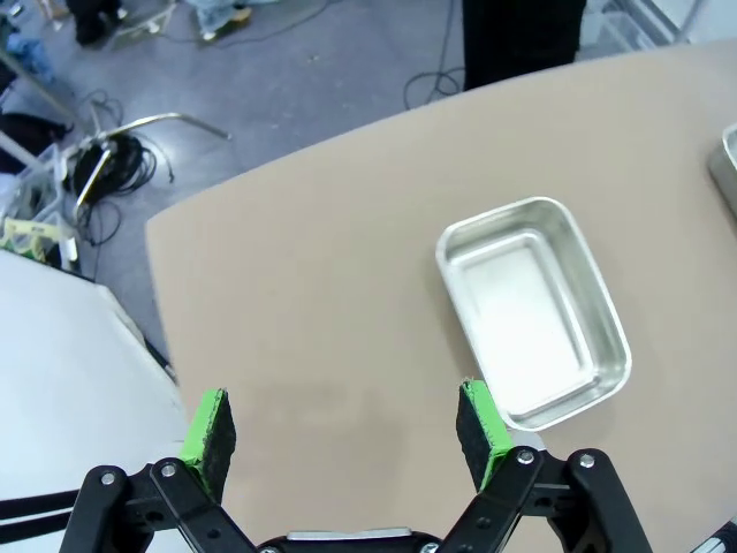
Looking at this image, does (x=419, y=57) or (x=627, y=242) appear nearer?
(x=627, y=242)

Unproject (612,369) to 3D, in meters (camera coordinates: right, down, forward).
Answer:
(0.223, 0.079, 0.332)

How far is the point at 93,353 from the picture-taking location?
105.2 cm

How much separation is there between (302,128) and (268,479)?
138.3 centimetres

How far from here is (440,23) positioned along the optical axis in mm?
1543

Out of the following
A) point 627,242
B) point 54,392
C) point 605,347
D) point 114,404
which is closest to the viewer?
point 605,347

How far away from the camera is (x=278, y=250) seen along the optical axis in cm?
42.0

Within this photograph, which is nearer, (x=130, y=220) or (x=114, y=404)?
(x=114, y=404)

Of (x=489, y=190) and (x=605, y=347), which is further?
(x=489, y=190)

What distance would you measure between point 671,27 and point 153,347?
280.3 centimetres

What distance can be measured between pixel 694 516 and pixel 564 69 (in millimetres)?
546

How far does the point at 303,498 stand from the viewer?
36.0 centimetres

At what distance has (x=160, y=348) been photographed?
1.377 meters

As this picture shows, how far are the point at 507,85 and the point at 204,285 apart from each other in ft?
1.340

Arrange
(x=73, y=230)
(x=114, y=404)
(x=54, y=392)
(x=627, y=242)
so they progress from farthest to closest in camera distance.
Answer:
(x=73, y=230) > (x=114, y=404) > (x=54, y=392) > (x=627, y=242)

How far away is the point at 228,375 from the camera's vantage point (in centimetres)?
39.6

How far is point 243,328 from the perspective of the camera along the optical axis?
1.329ft

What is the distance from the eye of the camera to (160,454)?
3.089 ft

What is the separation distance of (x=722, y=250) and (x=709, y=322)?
0.296 feet

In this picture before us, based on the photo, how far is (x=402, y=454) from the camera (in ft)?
1.183

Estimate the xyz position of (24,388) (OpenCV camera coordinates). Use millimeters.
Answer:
(-752, 233, 674)

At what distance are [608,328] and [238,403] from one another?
14.11 inches

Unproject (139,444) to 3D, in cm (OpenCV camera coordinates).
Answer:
(-58.1, 41.2, 90.2)
